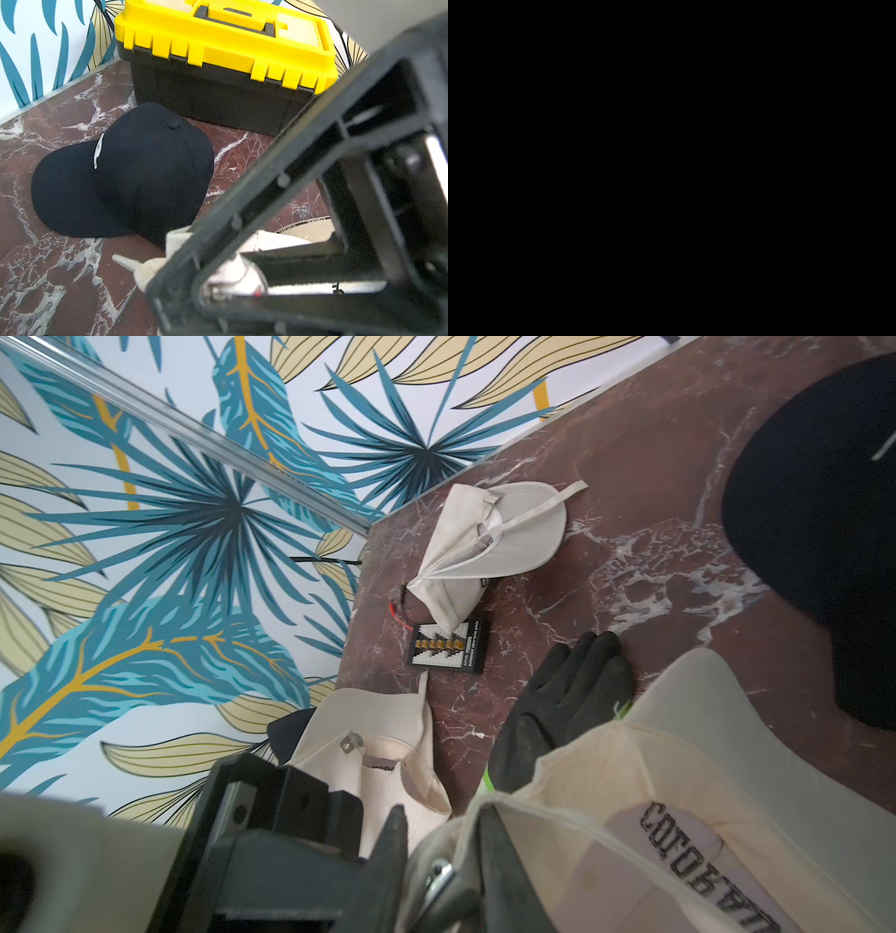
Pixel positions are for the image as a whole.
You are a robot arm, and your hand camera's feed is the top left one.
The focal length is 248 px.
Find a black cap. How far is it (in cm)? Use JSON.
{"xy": [127, 172], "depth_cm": 29.3}
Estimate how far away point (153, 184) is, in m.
0.291
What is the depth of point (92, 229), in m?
0.329
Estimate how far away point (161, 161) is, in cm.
29.5
